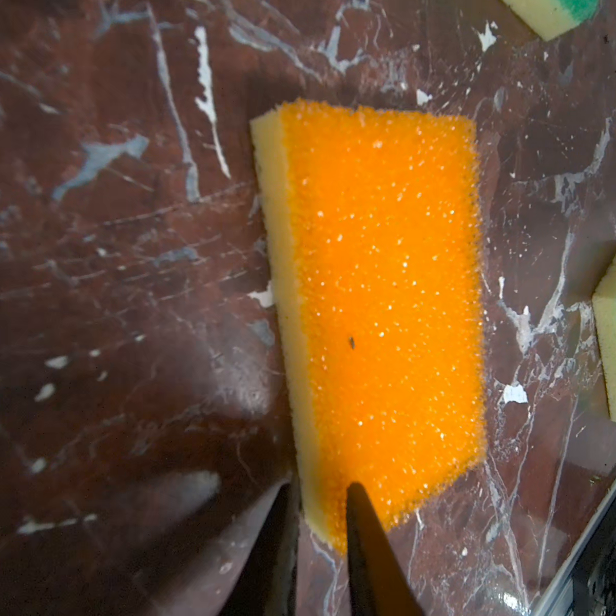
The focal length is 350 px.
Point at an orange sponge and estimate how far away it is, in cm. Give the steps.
Location: (385, 297)
Edge pixels: (360, 107), (413, 511)
Apparent size = √((413 - 360)² + (511 - 107)²) = 407 px
Real size ≈ 11.3 cm
Depth = focal length · real size / apparent size = 350 · 11.3 / 407 = 9.7 cm
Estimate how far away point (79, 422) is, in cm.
7.6
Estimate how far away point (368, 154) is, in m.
0.089
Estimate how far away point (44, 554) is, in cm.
7.4
